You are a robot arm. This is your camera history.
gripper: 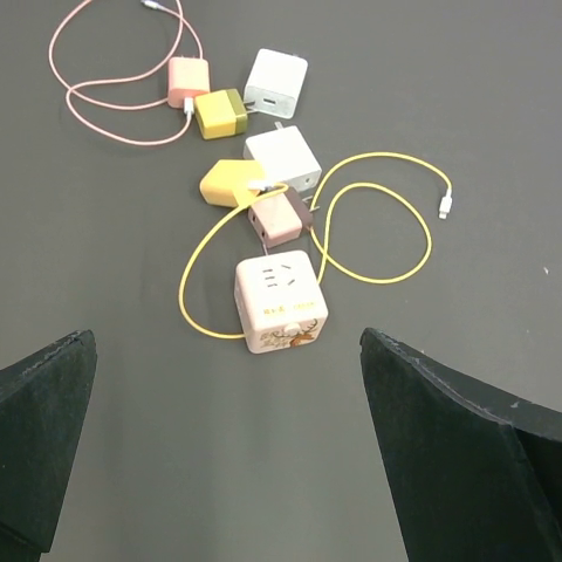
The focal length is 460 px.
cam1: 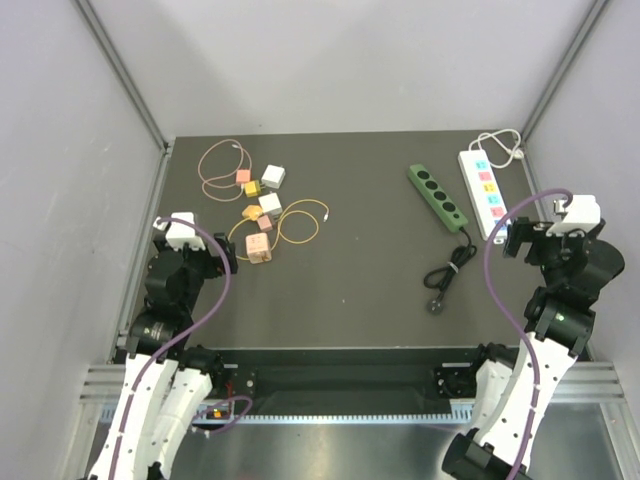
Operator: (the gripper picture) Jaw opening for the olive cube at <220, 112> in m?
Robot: It measures about 0.049 m.
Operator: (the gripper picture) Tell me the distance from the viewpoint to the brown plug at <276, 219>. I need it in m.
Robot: 0.394 m or so.
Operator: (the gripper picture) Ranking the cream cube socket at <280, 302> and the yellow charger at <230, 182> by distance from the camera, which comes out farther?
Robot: The yellow charger is further.
